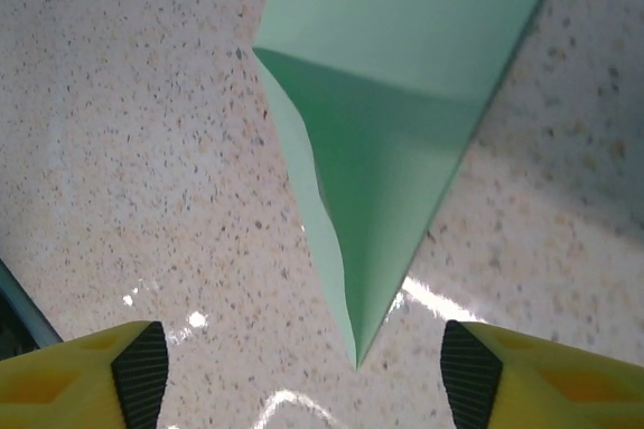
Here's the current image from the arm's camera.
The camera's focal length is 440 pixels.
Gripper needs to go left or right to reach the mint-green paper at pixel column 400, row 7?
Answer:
right
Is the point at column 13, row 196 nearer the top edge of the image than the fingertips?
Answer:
yes
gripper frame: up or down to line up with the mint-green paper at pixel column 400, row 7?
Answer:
up
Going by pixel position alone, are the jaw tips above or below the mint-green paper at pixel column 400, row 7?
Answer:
below
